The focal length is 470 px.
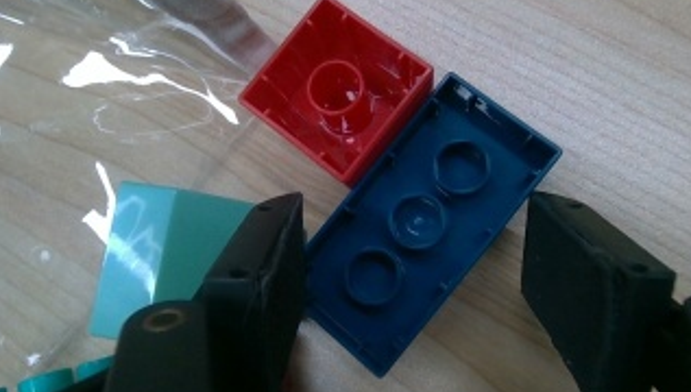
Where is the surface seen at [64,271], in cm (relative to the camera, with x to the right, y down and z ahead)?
(-7.7, 2.1, 13.4)

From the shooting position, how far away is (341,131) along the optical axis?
11.0cm

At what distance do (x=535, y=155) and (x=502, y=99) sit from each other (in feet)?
0.11

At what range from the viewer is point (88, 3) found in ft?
0.47

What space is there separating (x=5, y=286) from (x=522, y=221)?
0.14 meters

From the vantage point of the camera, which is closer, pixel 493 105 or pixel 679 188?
pixel 493 105

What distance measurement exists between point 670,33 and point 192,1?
113 mm

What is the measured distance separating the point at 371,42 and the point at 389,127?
2.0 centimetres

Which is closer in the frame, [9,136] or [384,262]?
[384,262]

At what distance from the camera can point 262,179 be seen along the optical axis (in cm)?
12.8

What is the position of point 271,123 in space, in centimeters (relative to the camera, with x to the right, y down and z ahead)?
(-1.6, -1.6, 10.5)

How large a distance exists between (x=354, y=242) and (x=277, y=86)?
0.04m

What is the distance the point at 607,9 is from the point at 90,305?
157 millimetres

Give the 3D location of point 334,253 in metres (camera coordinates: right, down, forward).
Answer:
(-0.002, 0.013, 0.103)

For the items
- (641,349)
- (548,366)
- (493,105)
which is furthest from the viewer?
(548,366)

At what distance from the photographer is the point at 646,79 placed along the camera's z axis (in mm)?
113

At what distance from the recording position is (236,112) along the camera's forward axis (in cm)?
13.1

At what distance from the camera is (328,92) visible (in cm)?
11.0

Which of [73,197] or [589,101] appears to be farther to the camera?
[73,197]

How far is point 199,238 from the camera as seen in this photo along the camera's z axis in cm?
9.9

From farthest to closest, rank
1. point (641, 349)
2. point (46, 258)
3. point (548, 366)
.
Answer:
1. point (46, 258)
2. point (548, 366)
3. point (641, 349)

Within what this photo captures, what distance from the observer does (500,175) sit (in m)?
0.10

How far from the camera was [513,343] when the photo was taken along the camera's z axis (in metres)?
0.11
